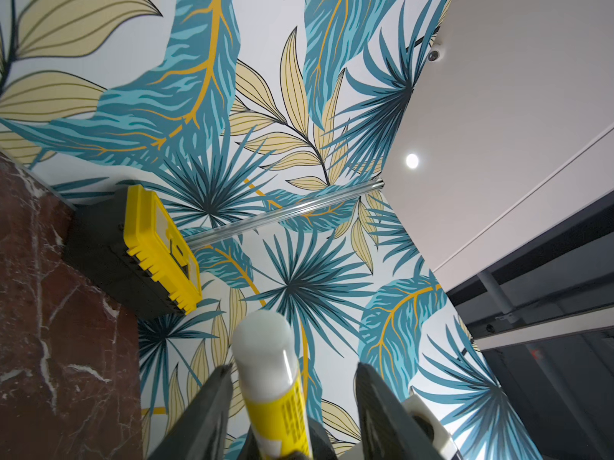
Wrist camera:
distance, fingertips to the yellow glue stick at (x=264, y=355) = 0.7 inches.
